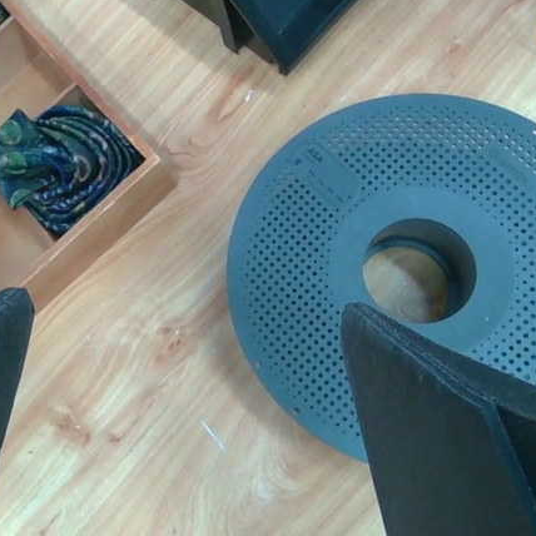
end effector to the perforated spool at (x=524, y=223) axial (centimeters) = 10.1
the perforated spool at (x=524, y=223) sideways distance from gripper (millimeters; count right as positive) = 168
